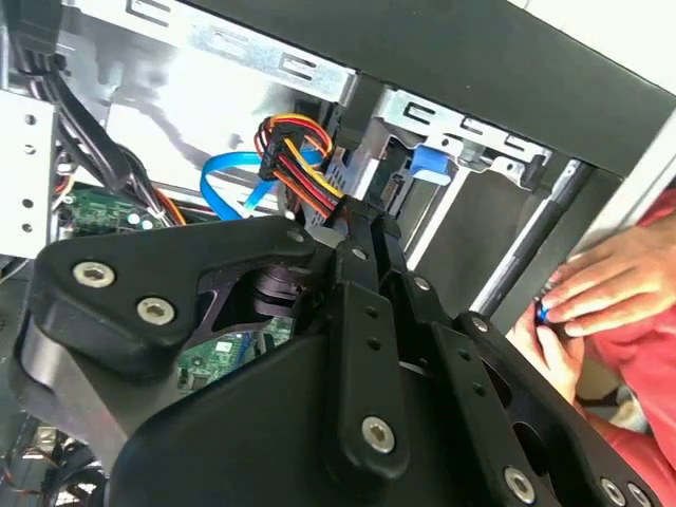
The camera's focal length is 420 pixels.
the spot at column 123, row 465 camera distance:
0.053 metres
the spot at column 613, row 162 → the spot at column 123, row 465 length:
0.201 metres
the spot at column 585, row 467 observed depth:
0.080 metres
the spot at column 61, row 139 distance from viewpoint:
0.182 metres
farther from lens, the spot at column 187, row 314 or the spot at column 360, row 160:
the spot at column 360, row 160
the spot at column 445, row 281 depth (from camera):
0.269 metres
